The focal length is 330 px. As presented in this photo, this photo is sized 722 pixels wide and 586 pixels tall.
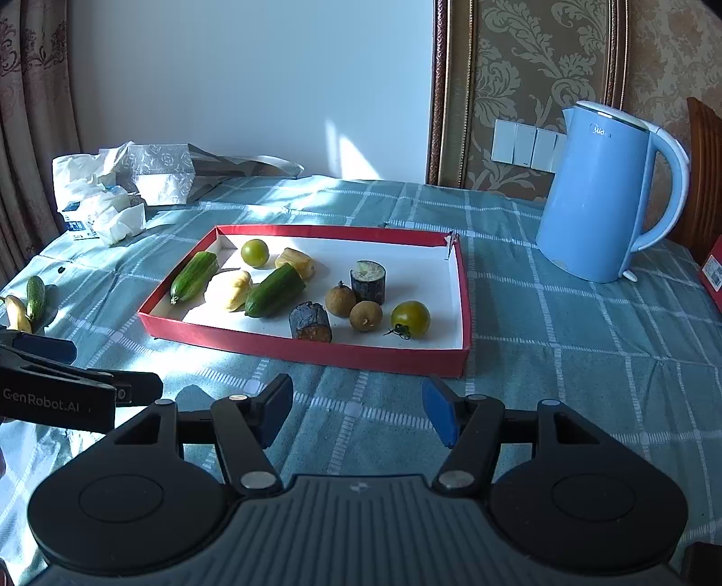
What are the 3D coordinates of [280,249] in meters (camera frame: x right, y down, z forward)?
(-0.098, -0.065, 0.422)

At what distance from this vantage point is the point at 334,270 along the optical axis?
39.0 centimetres

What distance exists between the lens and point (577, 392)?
0.827ft

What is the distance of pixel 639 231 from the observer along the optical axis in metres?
0.331

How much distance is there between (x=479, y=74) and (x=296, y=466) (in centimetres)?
68.7

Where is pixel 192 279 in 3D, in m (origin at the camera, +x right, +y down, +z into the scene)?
(-0.182, -0.022, 0.343)

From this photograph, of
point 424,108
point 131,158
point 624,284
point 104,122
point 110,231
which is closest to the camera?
point 624,284

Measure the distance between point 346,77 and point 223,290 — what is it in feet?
1.929

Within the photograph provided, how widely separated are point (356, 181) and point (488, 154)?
0.921 feet

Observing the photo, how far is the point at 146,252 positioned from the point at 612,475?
1.829ft

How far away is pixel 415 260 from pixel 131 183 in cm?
59.0

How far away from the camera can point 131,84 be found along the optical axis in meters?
0.714

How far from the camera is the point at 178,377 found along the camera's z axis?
0.274 meters

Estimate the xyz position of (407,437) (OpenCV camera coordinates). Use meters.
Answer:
(0.037, 0.102, 0.233)

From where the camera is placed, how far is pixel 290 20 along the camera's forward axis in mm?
565

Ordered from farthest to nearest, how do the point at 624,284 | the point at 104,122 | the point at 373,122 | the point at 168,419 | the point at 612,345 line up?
the point at 104,122, the point at 373,122, the point at 624,284, the point at 612,345, the point at 168,419

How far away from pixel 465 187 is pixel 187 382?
0.634 m

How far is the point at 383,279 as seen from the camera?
0.327m

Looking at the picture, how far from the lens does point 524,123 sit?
21.67 inches

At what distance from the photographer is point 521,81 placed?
1.638 feet

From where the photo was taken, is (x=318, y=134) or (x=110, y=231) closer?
(x=110, y=231)

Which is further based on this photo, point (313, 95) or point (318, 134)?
point (318, 134)

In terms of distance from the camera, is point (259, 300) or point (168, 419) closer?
point (168, 419)
